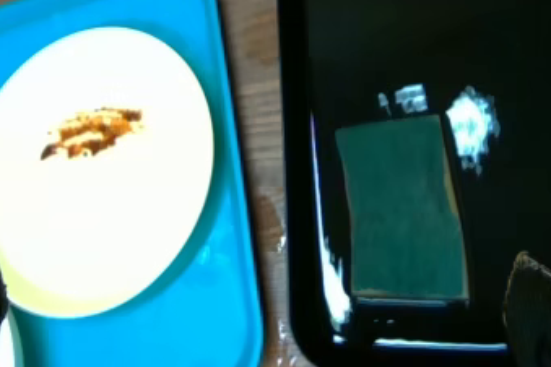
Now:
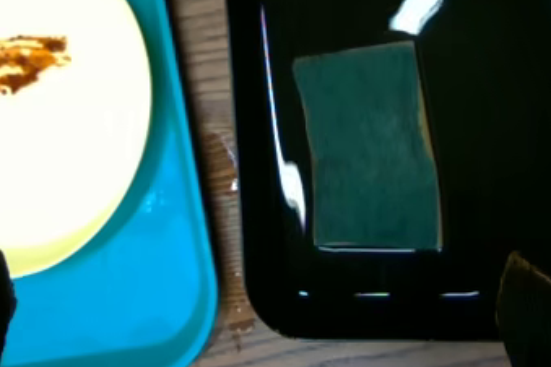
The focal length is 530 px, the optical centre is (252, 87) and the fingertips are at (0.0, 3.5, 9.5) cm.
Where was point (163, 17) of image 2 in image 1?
[226, 96]
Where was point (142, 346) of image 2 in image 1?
out of view
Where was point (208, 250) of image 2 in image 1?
[256, 301]
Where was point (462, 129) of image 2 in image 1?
[484, 191]
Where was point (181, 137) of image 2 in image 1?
[236, 199]
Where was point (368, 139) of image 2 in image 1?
[399, 198]
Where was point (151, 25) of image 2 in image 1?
[217, 102]
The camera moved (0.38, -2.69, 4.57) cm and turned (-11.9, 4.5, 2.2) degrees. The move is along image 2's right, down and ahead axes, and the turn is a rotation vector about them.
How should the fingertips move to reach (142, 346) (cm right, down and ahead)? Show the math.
Same point in image 1: out of view, so can't triangulate
Depth ≈ 27.2 cm
Right of the camera ≈ -5.7 cm
Down from the camera ≈ 13.5 cm
Offset = (right, down, depth) − fingertips = (-5.7, 13.5, 27.2) − (0.0, 3.5, 9.5) = (-5.7, 10.0, 17.7) cm
If I closed now, would that point be between the fingertips? no
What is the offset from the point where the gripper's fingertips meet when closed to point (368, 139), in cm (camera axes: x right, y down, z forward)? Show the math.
Same point in image 1: (399, 198)
Lens distortion: small
Without the rotation = (399, 198) rotated by (11.9, -4.5, -2.2) degrees = (354, 81)
Parallax in y = 81 − 139 = -58 px
Pixels from centre = 81 − 87 = -6 px
Depth = (focal length × move down − pixels from centre × move ahead) ÷ parallax = (530 × (-2.69) − (-6) × 4.57) ÷ (-58) = (-1425.7 − (-27.42)) ÷ (-58) = -1398.28 ÷ (-58) = 24.1 cm
Right of the camera = (x − centre x) × depth ÷ focal length = (368 − 252) × 24.1 ÷ 530 = 5.3 cm
Down from the camera = (y − centre y) × depth ÷ focal length = (139 − 87) × 24.1 ÷ 530 = 2.4 cm
Offset = (right, down, depth) − fingertips = (5.3, 2.4, 24.1) − (0.0, 3.5, 9.5) = (5.3, -1.1, 14.6) cm
If I closed now, would that point be between the fingertips? no
